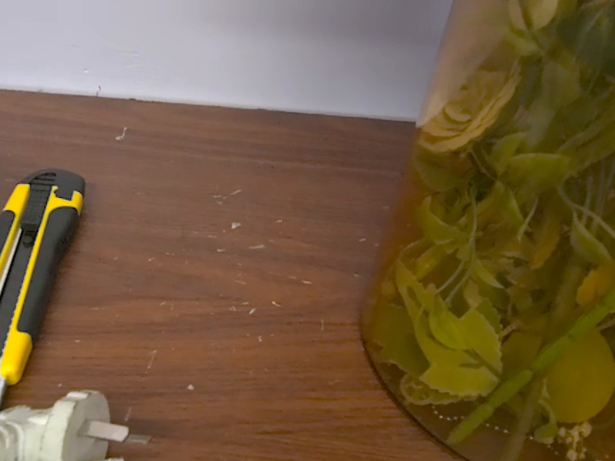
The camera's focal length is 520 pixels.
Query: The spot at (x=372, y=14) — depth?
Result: 0.475 m
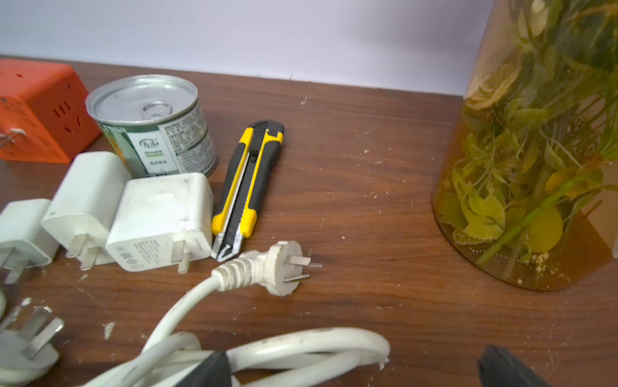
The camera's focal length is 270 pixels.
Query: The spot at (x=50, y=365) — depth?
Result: 0.159 m
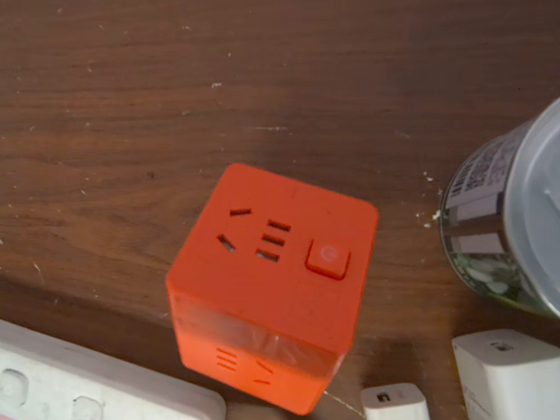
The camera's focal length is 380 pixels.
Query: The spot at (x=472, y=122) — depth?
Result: 0.192 m
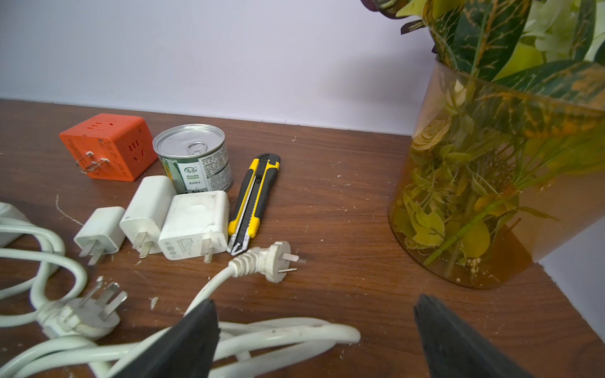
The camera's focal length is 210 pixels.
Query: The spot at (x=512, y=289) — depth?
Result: 0.221 m
